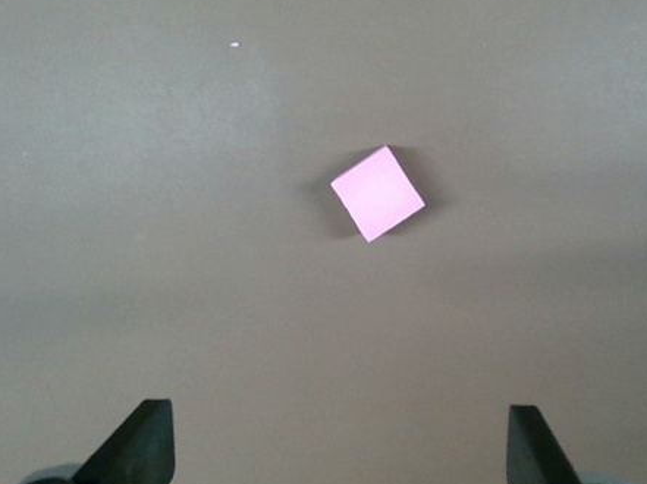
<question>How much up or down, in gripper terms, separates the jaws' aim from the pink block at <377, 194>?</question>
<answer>54mm up</answer>
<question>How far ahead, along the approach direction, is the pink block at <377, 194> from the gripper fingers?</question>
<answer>roughly 337mm</answer>
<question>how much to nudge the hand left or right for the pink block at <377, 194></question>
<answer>10mm right</answer>
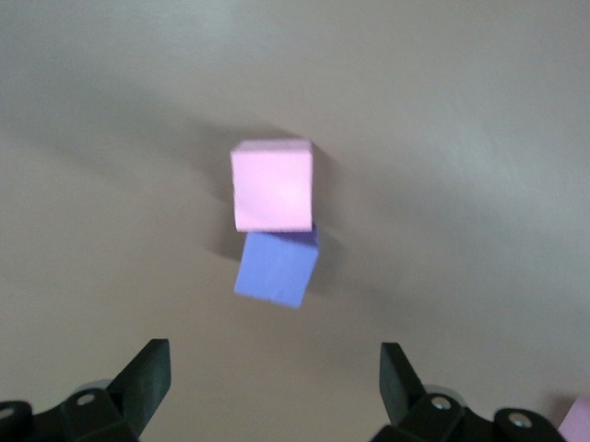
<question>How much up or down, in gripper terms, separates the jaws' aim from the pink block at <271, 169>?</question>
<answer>94mm up</answer>
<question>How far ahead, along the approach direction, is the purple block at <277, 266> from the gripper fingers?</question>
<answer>roughly 134mm</answer>
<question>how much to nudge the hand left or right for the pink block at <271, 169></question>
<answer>10mm left</answer>
